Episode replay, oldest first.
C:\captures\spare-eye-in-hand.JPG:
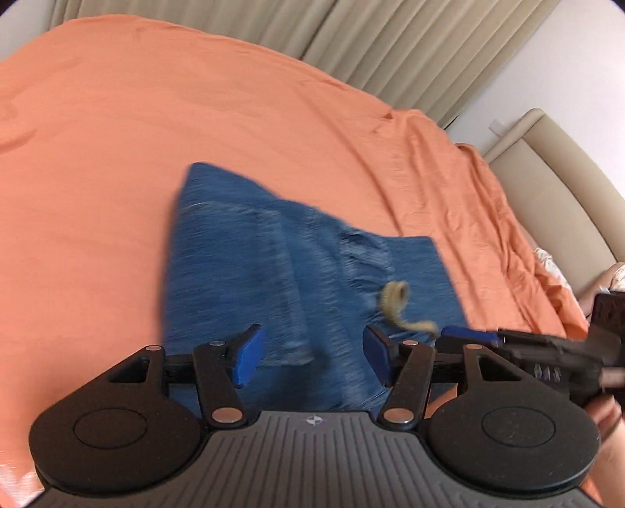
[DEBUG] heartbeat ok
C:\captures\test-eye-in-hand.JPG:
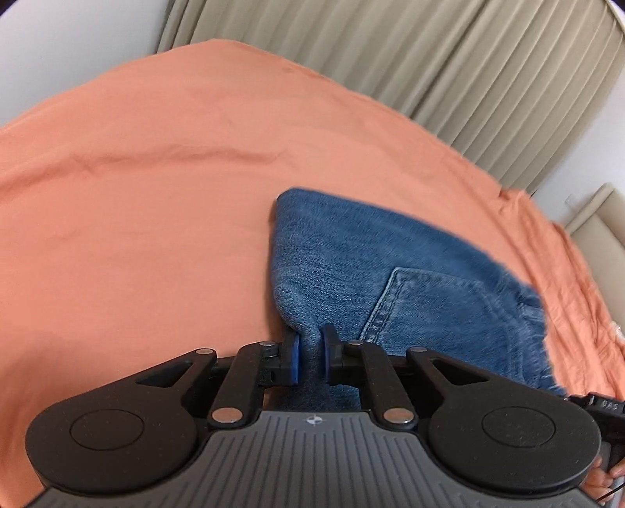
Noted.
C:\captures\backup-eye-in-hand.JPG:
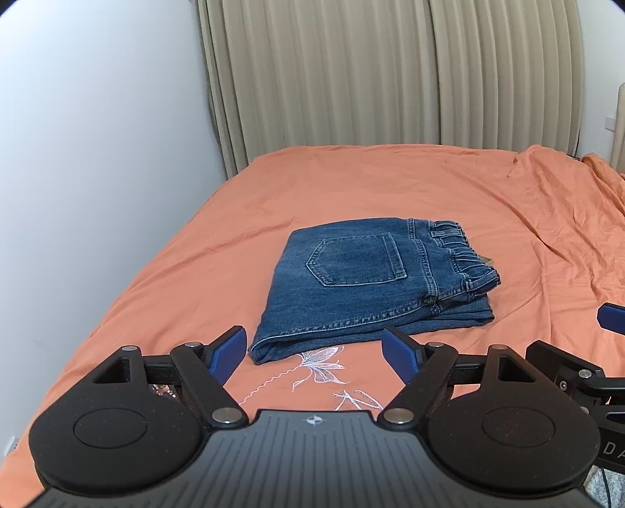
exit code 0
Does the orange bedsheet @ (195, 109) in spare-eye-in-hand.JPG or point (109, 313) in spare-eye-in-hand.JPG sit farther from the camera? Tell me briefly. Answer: The orange bedsheet @ (195, 109) in spare-eye-in-hand.JPG, I'd say.
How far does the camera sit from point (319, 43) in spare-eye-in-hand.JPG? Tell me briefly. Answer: The depth is 1139 mm.
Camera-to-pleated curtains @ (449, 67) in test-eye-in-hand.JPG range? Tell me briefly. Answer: It's roughly 1137 mm from the lens.
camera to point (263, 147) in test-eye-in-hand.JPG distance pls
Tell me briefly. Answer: That's 291 mm.
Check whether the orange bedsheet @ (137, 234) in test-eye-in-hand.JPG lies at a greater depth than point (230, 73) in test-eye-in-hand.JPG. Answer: No.
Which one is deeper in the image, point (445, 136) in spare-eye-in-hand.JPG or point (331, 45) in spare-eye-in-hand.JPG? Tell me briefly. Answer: Farther: point (331, 45) in spare-eye-in-hand.JPG
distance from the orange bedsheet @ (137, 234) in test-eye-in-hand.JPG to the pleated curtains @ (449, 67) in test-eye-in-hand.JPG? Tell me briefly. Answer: It's about 1602 mm.
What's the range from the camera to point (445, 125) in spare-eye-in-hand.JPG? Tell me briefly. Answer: Around 1712 mm.
